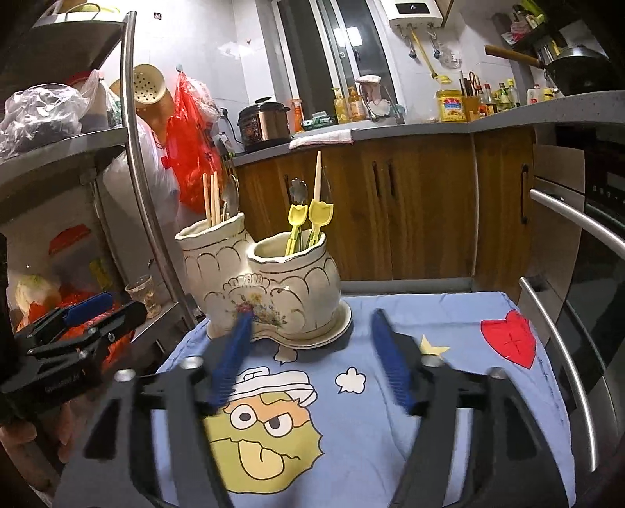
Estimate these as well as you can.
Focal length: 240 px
What's nearer the camera in this picture, the chopsticks at <211, 199> or the holder at <266, 285>?
The holder

How far away from the viewer does the metal shelf rack at <135, 156> sit in millimetres?
396 mm

Checking: how far is the surface at <435, 215> from my camera right now in millimetres?
915 mm

In terms of distance from the camera, by what margin does the surface at <108, 245> exceed the surface at <370, 382> in millimetres?
395 mm

Could you estimate how much farther the surface at <475, 190> is from the camera than the surface at <293, 223> in millimetres?
531 mm

camera to the surface at <194, 161> distance pls
[millimetres]
848 mm

What's the depth to the surface at <136, 85> in millimetres?
597 mm

I want to know how far the surface at <475, 190> is from the chopsticks at <211, 199>. [millimetres]
990 mm

